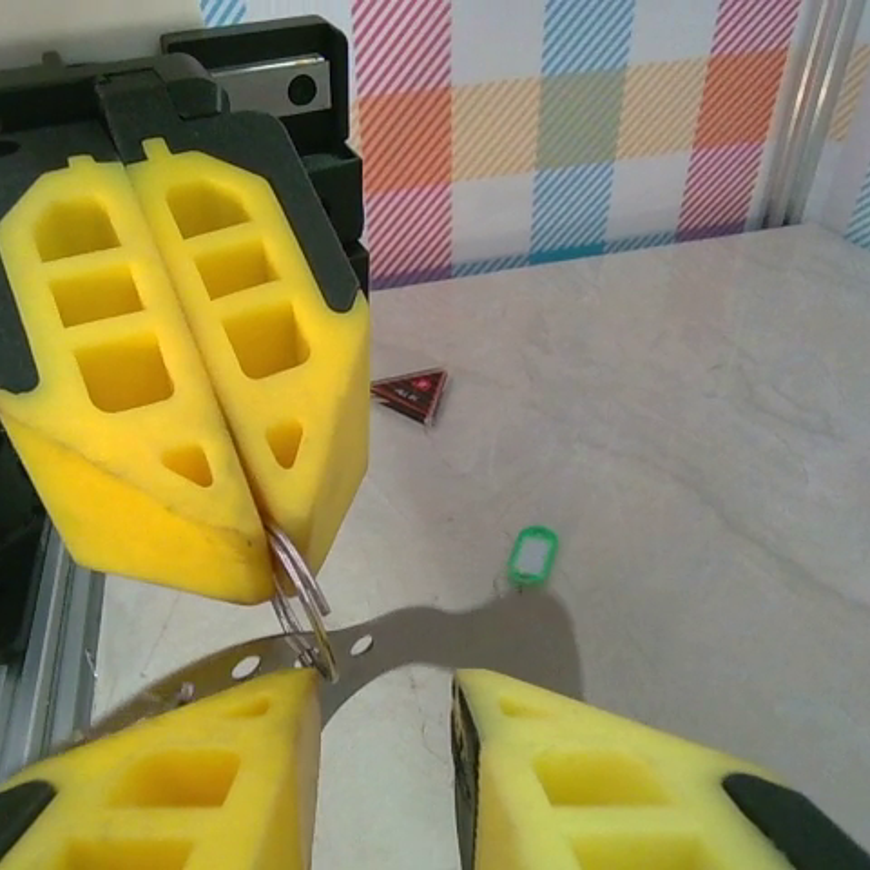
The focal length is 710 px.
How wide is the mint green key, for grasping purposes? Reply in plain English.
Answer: Width-wise, the mint green key comes in at 23 mm.
